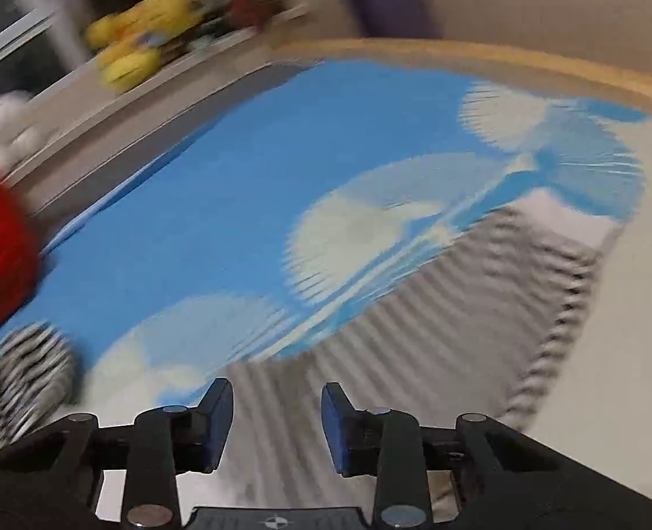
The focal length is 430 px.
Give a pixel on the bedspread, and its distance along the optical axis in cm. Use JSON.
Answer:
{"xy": [224, 162], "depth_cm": 78.8}

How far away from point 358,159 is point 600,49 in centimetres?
71.9

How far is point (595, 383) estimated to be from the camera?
265mm

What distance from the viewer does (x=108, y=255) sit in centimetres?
67.3

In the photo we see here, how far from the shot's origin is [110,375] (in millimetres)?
443

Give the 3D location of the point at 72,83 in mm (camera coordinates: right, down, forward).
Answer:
(-1102, -841, 1558)

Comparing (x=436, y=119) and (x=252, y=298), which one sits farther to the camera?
(x=436, y=119)

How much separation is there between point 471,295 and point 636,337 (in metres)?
0.15

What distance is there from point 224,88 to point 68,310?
2.872ft

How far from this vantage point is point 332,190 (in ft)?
1.89

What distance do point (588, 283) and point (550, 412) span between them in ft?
0.43

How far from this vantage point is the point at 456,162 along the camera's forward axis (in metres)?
0.53

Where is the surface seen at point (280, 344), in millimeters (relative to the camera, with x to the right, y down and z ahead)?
(-42, 75, 400)

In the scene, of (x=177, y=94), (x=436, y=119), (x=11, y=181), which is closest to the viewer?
(x=436, y=119)

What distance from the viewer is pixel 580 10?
73.2 centimetres

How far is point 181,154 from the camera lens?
91.0 cm

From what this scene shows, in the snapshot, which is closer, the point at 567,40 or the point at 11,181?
the point at 567,40

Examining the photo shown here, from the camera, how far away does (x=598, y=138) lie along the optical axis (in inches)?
18.14
